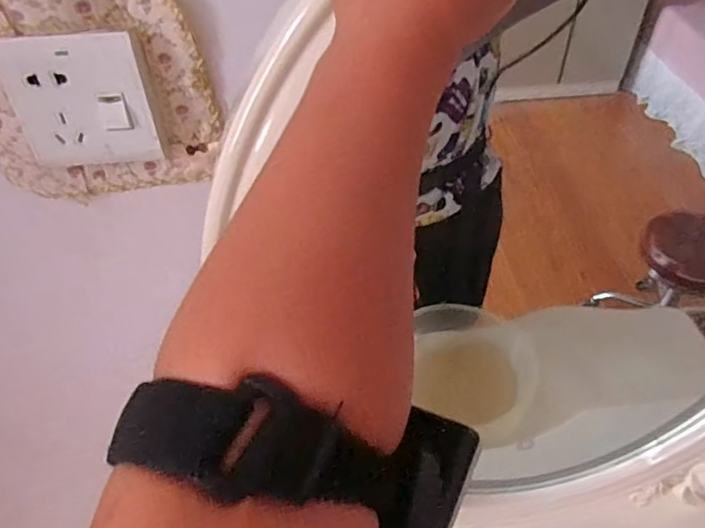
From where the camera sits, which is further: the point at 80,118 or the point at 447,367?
the point at 447,367

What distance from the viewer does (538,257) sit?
7.152 ft

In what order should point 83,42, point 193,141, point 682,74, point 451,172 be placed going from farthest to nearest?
1. point 682,74
2. point 451,172
3. point 193,141
4. point 83,42

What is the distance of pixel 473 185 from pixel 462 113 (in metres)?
0.198

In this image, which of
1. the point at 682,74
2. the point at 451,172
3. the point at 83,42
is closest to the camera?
the point at 83,42

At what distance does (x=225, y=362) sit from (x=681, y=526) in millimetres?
769

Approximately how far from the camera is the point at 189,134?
41.3 centimetres

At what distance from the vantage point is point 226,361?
0.447 feet

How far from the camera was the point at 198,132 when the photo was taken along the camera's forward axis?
0.412 metres

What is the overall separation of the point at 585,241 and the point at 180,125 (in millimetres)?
2013

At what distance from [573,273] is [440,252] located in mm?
1373

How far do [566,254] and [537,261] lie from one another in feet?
0.367

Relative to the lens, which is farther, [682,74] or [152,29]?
[682,74]

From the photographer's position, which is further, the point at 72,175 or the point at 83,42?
the point at 72,175

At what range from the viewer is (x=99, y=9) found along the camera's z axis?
0.356 meters

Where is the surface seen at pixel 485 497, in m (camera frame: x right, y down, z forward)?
(0.174, 0.304, 0.697)

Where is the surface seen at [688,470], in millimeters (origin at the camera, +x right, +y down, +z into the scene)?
(393, 242, 616)

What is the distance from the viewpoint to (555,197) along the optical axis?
89.27 inches

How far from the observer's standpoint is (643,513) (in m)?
0.682

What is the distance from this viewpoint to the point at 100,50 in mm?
361

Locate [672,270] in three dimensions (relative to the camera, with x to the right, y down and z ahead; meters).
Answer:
(0.930, 0.023, 1.557)

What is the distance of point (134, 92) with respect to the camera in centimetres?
37.5

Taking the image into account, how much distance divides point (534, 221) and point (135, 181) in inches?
79.65
